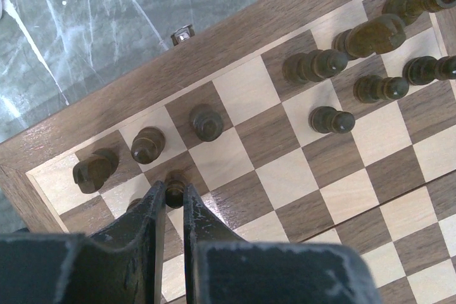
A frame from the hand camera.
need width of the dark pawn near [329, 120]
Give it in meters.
0.013 m
